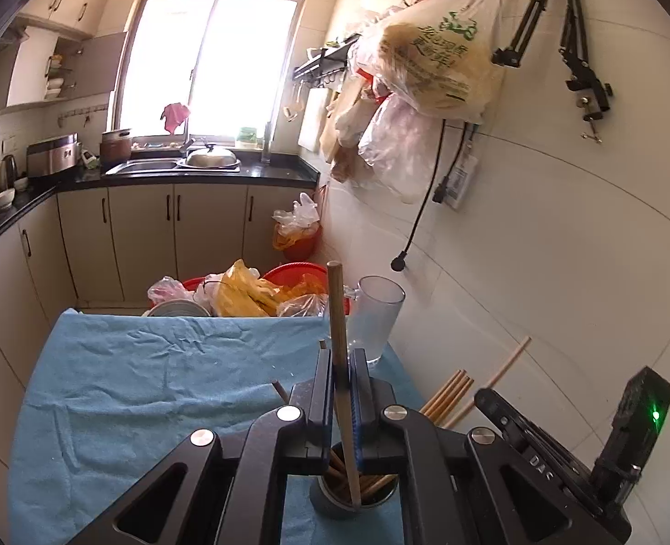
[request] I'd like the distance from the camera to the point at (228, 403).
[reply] Roughly 0.36 meters.
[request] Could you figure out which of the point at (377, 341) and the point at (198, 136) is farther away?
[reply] The point at (198, 136).
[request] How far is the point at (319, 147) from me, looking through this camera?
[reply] Roughly 1.34 meters.
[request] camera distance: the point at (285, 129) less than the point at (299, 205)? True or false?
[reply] False.
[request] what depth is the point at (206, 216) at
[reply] Roughly 1.26 meters.
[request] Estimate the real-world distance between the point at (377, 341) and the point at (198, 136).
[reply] Roughly 1.74 meters.
